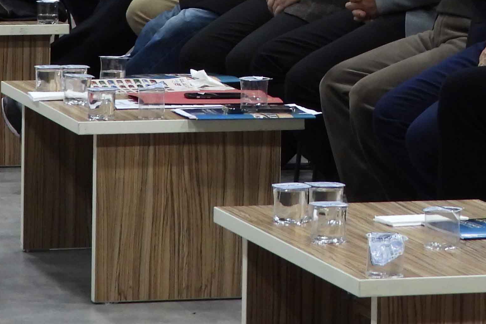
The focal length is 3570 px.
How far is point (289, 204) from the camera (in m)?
6.751
